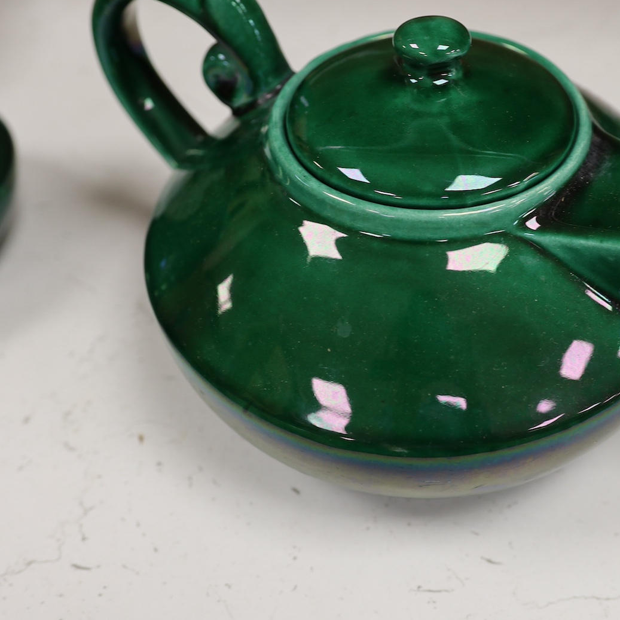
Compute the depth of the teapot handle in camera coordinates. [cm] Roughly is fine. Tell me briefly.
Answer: The camera is 48 cm from the teapot handle.
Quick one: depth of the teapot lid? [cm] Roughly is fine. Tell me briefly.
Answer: 44 cm from the camera.
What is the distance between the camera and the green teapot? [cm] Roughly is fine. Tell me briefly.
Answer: Close to 43 cm.
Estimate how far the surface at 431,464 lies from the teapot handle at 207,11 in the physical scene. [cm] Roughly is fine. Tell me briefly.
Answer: They're about 17 cm apart.
